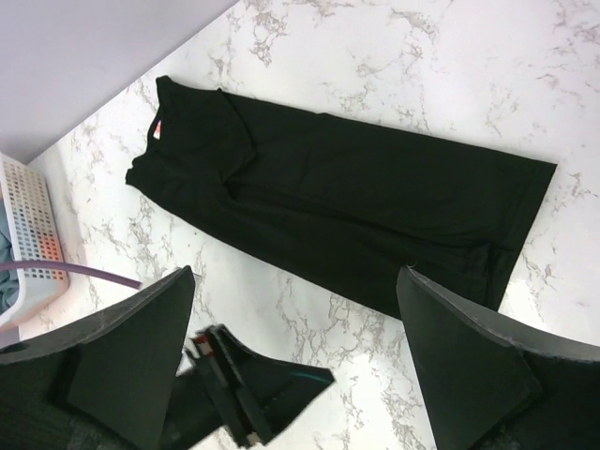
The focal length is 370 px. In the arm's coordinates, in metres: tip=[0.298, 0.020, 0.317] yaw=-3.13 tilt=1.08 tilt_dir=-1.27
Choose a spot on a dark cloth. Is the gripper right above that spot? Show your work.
Dark cloth: pixel (336, 201)
Where the gripper would land: (422, 276)
Error right in the picture ~ -0.099 m
Error up in the picture ~ 0.097 m
Picture right, in the arm's axes = (cos(yaw), sin(yaw)) = (cos(-3.13), sin(-3.13)) = (-1.000, -0.012)
Picture up, in the arm's axes = (-sin(yaw), cos(yaw)) = (0.012, -1.000)
Move = error right * picture right + error up * picture up = -0.099 * (-1.000, -0.012) + 0.097 * (0.012, -1.000) = (0.100, -0.096) m
Goal = tip + move = (0.298, 0.020) + (0.100, -0.096) = (0.398, -0.076) m
Length of the move = sqrt(0.100**2 + (-0.096)**2) = 0.139 m
Lined up (within 0.02 m)? 0.139 >= 0.02, so no
